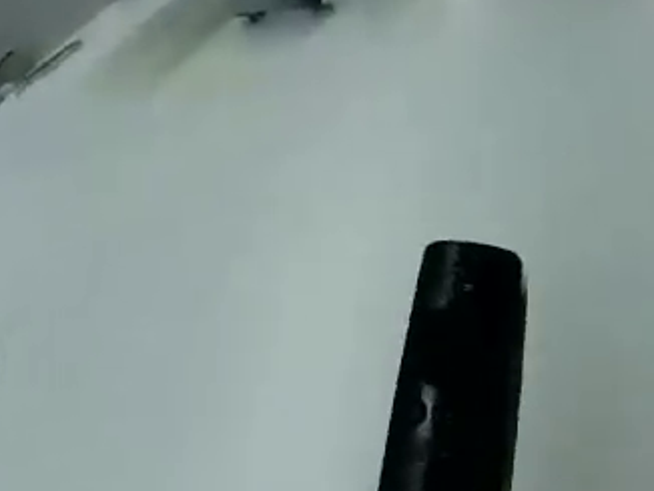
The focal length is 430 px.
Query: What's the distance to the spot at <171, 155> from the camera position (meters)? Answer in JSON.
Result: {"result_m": 0.270}
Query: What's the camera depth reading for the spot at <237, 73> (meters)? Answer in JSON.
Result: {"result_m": 0.321}
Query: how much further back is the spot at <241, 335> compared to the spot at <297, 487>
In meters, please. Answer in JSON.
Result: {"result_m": 0.042}
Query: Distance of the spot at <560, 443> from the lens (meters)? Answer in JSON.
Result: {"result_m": 0.119}
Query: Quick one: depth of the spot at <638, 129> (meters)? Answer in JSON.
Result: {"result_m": 0.210}
